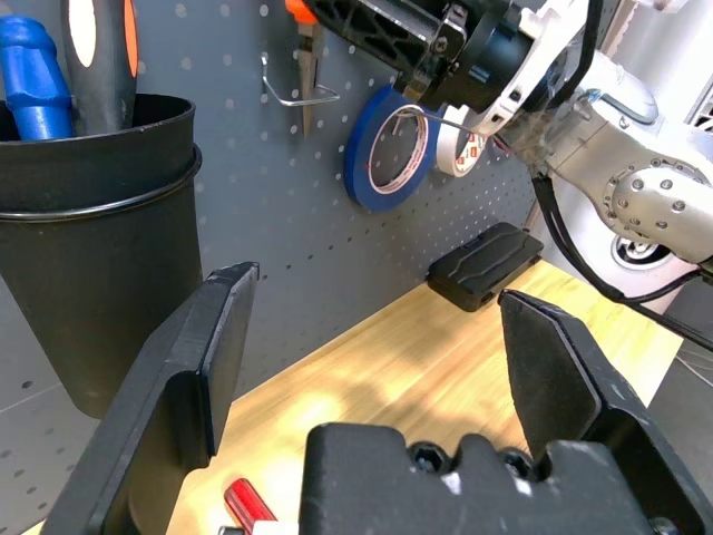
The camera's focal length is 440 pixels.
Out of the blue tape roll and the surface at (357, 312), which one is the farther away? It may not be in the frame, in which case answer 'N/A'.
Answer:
The surface at (357, 312)
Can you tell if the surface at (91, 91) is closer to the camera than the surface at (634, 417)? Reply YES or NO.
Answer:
NO
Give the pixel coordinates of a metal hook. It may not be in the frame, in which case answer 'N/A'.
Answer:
(293, 89)
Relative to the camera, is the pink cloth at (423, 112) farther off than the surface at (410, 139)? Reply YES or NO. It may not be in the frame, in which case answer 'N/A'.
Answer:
N/A
